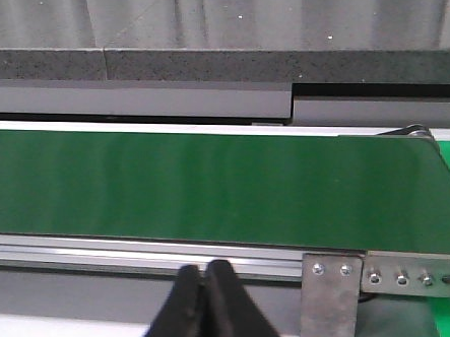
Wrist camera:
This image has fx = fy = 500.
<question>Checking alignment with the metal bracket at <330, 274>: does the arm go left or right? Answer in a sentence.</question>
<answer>With the gripper as reference, the metal bracket at <330, 274> sits to the right.</answer>
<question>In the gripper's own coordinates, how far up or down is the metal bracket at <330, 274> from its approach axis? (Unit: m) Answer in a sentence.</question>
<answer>The gripper's vertical error to the metal bracket at <330, 274>, expressed in its own frame, is 0.091 m down.</answer>
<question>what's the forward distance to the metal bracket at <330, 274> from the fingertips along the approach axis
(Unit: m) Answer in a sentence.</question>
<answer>To be level with the metal bracket at <330, 274>, the gripper must still advance 0.153 m.</answer>
